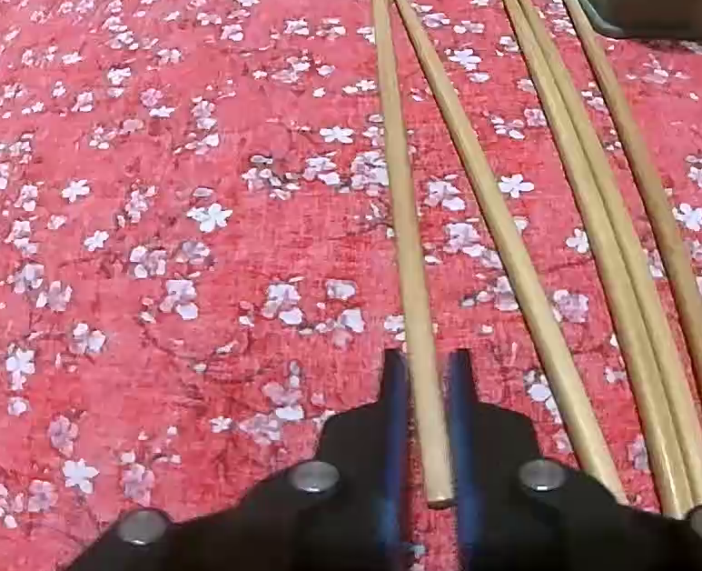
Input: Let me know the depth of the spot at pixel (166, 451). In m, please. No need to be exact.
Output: 0.12 metres
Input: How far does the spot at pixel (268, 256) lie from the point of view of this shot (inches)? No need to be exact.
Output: 6 inches
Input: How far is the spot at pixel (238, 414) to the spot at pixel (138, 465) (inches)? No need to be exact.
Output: 1 inch
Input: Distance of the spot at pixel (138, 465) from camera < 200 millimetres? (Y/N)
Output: Y
